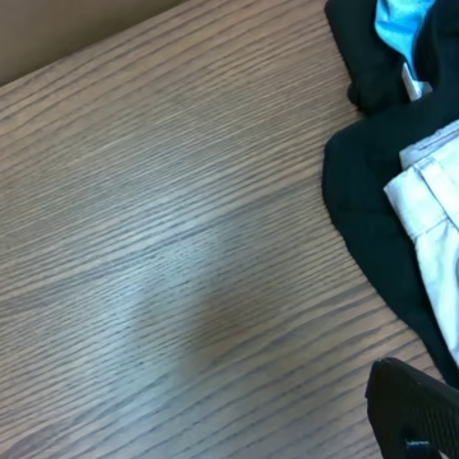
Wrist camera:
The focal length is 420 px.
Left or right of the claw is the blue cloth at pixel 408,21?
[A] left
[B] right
B
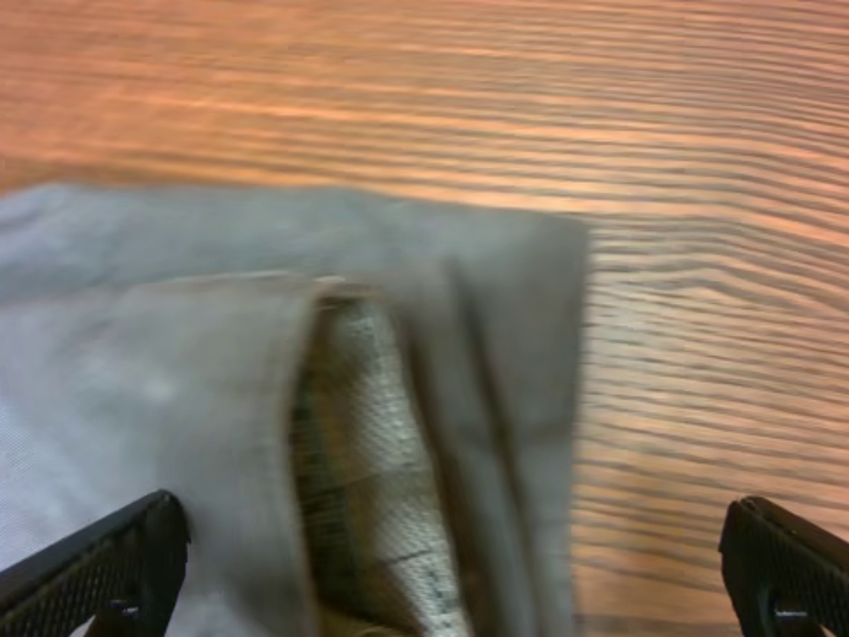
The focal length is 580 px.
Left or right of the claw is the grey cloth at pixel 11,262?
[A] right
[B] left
B
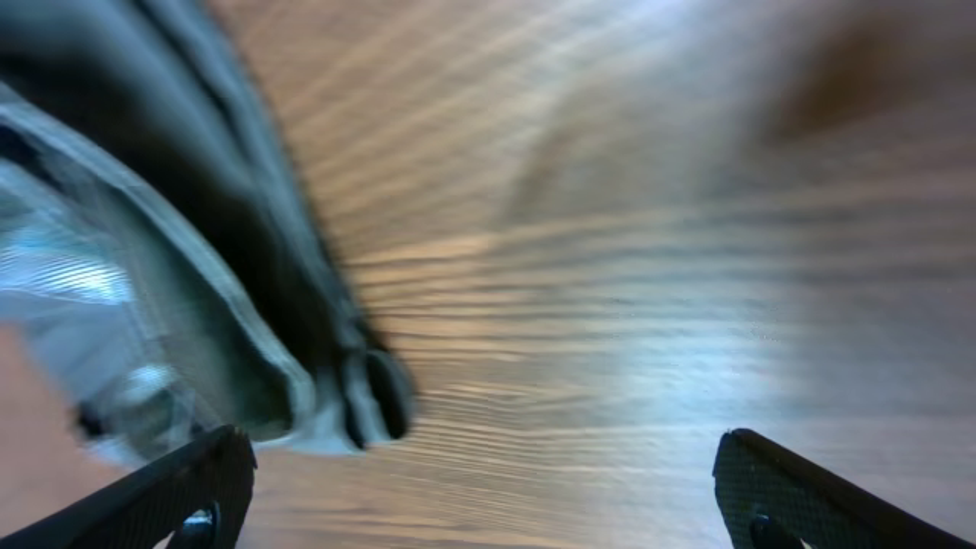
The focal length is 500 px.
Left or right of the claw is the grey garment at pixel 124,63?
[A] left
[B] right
A
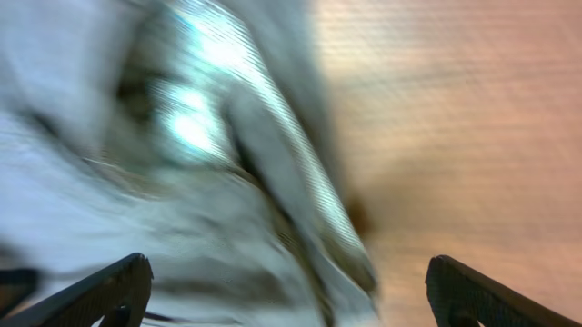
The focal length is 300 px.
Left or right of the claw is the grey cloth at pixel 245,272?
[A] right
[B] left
B
